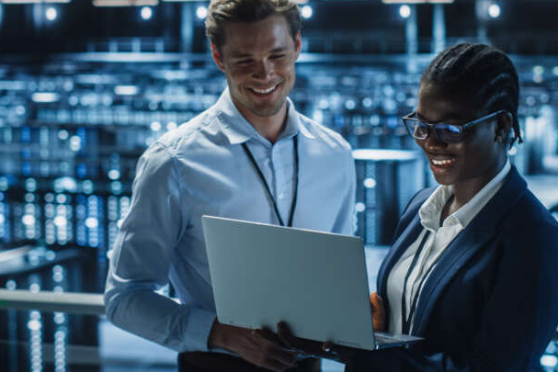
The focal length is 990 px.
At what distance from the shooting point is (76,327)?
4142mm

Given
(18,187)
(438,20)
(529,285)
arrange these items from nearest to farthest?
(529,285)
(18,187)
(438,20)

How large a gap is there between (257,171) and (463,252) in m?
0.56

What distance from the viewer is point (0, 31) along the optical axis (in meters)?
39.5

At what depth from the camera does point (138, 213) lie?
189 centimetres

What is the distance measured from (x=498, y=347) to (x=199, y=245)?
70 centimetres

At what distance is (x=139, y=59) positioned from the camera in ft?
128

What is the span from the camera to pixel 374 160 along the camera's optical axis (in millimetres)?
11359

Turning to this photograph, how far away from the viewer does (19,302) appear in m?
2.61

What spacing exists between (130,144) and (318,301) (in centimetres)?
1198

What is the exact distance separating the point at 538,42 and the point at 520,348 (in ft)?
117

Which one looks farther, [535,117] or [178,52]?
[178,52]

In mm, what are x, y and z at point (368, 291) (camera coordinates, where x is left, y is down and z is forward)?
(-130, 154, 1433)

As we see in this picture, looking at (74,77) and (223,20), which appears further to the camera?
(74,77)

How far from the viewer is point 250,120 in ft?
6.48

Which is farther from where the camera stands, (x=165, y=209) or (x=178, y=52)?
(x=178, y=52)

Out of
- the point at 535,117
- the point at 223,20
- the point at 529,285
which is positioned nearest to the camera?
the point at 529,285

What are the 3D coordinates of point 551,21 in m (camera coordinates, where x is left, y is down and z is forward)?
(-9.87, -5.97, 35.48)

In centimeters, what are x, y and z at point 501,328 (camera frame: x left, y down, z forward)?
(-32, 21, 143)

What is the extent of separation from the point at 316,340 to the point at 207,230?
0.85 feet

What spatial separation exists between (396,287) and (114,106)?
1615cm

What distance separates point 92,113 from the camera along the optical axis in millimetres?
16948

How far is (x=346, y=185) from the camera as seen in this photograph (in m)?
2.08
